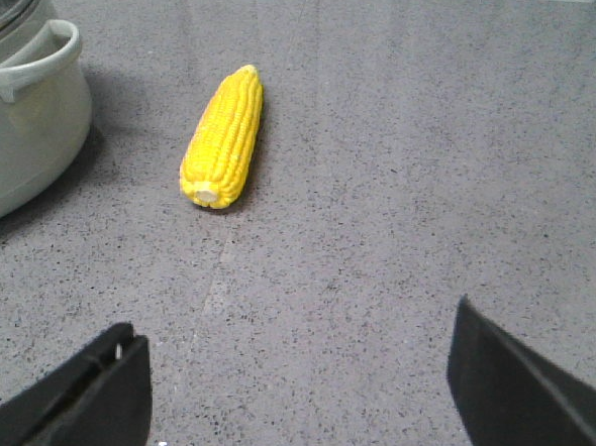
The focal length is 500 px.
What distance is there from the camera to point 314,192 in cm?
41.1

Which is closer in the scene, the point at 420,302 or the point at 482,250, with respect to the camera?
the point at 420,302

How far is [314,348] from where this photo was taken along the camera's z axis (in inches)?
12.44

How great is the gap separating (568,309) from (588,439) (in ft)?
1.002

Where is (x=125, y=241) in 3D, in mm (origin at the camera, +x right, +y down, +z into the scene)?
(-130, 14, 374)

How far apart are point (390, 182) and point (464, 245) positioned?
0.272 ft

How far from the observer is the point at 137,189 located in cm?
41.3

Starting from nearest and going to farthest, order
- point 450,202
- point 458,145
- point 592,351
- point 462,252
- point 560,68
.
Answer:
point 592,351 < point 462,252 < point 450,202 < point 458,145 < point 560,68

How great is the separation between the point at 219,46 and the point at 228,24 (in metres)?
0.054

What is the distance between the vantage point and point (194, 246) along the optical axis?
37.1 cm

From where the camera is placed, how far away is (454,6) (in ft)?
2.095

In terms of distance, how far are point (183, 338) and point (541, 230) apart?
27.5 cm

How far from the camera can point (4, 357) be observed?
310 millimetres

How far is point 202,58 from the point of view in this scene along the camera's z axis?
0.554 m

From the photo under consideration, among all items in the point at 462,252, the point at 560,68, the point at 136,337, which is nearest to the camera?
the point at 136,337

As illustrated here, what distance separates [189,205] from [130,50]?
0.264 meters

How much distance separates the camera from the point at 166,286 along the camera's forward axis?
1.139 feet

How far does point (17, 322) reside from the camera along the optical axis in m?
0.327

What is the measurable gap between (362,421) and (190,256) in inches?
6.50

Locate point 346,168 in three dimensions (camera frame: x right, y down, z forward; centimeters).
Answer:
(4.2, -4.8, 43.2)

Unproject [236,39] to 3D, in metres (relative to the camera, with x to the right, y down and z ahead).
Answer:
(-0.072, -0.215, 0.582)

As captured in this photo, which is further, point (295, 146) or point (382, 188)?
point (295, 146)

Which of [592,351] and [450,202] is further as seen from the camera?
[450,202]
